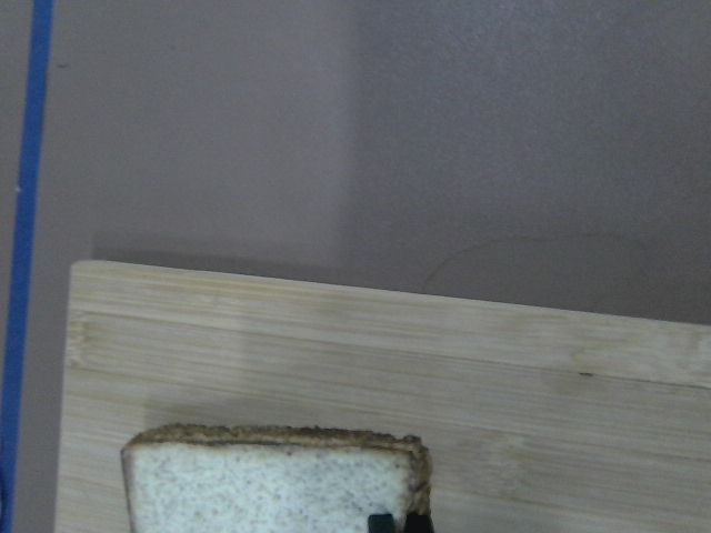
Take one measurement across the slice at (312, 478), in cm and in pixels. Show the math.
Actual span ≈ 10.1 cm
Edges: (123, 478), (430, 478)
Span in the image = 430 - 123 = 307 px
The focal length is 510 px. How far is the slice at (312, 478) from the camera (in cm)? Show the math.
Depth = focal length · actual span / span in the image = 510 · 10.1 / 307 = 16.8 cm
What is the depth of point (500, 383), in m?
0.174
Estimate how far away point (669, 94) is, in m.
0.180
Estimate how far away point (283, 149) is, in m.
0.205
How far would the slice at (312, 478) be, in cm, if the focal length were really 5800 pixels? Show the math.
Depth = focal length · actual span / span in the image = 5800 · 10.1 / 307 = 190.8 cm
